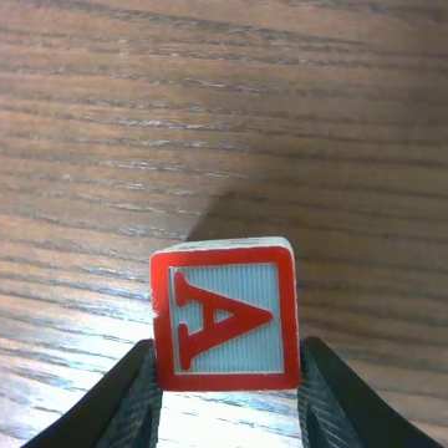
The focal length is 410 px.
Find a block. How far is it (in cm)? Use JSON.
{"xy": [222, 279], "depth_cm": 8.7}
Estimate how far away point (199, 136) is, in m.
0.115
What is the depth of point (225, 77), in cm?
11.4
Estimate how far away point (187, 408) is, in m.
0.116
